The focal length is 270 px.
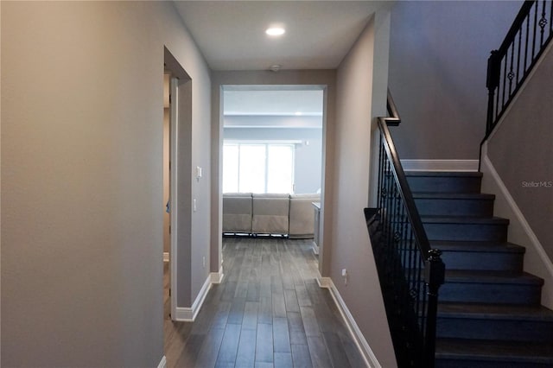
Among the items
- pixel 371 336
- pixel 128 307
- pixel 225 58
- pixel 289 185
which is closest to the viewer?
pixel 128 307

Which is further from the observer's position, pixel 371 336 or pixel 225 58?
pixel 225 58

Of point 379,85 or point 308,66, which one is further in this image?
point 308,66

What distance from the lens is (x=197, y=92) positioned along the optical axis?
2.72 m

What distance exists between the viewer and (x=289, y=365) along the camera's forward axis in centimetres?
203

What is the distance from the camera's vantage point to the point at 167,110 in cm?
406

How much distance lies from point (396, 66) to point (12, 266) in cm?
375

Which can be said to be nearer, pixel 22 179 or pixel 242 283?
pixel 22 179

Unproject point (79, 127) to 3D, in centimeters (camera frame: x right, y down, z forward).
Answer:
(-74, -21, 102)

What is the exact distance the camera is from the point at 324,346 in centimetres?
227

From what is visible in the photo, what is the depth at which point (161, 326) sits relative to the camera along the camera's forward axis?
6.18 ft

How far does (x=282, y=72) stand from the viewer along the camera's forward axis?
11.2 feet

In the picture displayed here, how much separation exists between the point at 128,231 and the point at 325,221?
98.4 inches

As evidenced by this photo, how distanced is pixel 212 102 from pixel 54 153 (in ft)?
8.76

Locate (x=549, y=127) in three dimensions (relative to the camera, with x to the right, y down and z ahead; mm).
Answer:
(1897, -393, 1887)

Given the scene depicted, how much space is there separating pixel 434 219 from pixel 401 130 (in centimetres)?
141

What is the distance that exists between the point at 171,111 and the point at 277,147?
6.45 metres

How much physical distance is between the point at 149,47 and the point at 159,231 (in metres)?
1.15

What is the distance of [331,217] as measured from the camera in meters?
3.44

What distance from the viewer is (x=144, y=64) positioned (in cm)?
155

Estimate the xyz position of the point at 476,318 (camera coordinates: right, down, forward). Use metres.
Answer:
(1.30, 0.87, 1.77)

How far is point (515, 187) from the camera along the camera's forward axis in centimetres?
221

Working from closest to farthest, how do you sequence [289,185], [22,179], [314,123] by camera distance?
[22,179], [314,123], [289,185]
